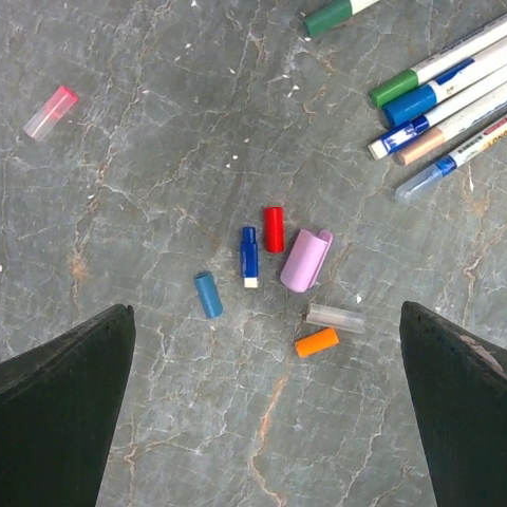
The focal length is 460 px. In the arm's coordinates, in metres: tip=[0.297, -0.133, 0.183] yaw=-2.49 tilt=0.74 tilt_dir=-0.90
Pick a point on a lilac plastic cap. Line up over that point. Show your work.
Lilac plastic cap: at (299, 274)
Spot straight below the gripper: (271, 246)
Error right in the picture ~ 0.019 m
Error up in the picture ~ -0.017 m
Picture right, in the arm's axes = (cos(yaw), sin(yaw)) = (cos(-2.49), sin(-2.49)) = (-0.795, -0.606)
Picture up, in the arm's axes = (-sin(yaw), cos(yaw)) = (0.606, -0.795)
Move = error right * picture right + error up * picture up = 0.019 * (-0.795, -0.606) + (-0.017) * (0.606, -0.795) = (-0.025, 0.002) m
Target = tip + move = (0.297, -0.133) + (-0.025, 0.002) = (0.272, -0.131) m
Distance to move = sqrt((-0.025)**2 + 0.002**2) = 0.025 m
Lined up before moving (within 0.02 m)? 0.025 >= 0.02, so no
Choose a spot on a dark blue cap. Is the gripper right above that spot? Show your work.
Dark blue cap: at (209, 298)
Spot straight below the gripper: (271, 246)
Error right in the picture ~ -0.043 m
Error up in the picture ~ -0.036 m
Picture right, in the arm's axes = (cos(yaw), sin(yaw)) = (cos(-2.49), sin(-2.49)) = (-0.795, -0.606)
Picture up, in the arm's axes = (-sin(yaw), cos(yaw)) = (0.606, -0.795)
Move = error right * picture right + error up * picture up = -0.043 * (-0.795, -0.606) + (-0.036) * (0.606, -0.795) = (0.012, 0.055) m
Target = tip + move = (0.297, -0.133) + (0.012, 0.055) = (0.309, -0.078) m
Distance to move = sqrt(0.012**2 + 0.055**2) = 0.056 m
Lined up (within 0.02 m)? 0.056 >= 0.02, so no
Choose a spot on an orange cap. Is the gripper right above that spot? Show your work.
Orange cap: at (321, 340)
Spot straight below the gripper: (271, 246)
Error right in the picture ~ 0.036 m
Error up in the picture ~ -0.069 m
Picture right, in the arm's axes = (cos(yaw), sin(yaw)) = (cos(-2.49), sin(-2.49)) = (-0.795, -0.606)
Picture up, in the arm's axes = (-sin(yaw), cos(yaw)) = (0.606, -0.795)
Move = error right * picture right + error up * picture up = 0.036 * (-0.795, -0.606) + (-0.069) * (0.606, -0.795) = (-0.070, 0.033) m
Target = tip + move = (0.297, -0.133) + (-0.070, 0.033) = (0.227, -0.100) m
Distance to move = sqrt((-0.070)**2 + 0.033**2) = 0.077 m
Lined up (within 0.02 m)? 0.077 >= 0.02, so no
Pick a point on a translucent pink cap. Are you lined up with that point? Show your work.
Translucent pink cap: at (63, 99)
Spot straight below the gripper: (271, 246)
Error right in the picture ~ -0.134 m
Error up in the picture ~ 0.097 m
Picture right, in the arm's axes = (cos(yaw), sin(yaw)) = (cos(-2.49), sin(-2.49)) = (-0.795, -0.606)
Picture up, in the arm's axes = (-sin(yaw), cos(yaw)) = (0.606, -0.795)
Move = error right * picture right + error up * picture up = -0.134 * (-0.795, -0.606) + 0.097 * (0.606, -0.795) = (0.165, 0.004) m
Target = tip + move = (0.297, -0.133) + (0.165, 0.004) = (0.462, -0.129) m
Distance to move = sqrt(0.165**2 + 0.004**2) = 0.165 m
Lined up (within 0.02 m)? 0.165 >= 0.02, so no
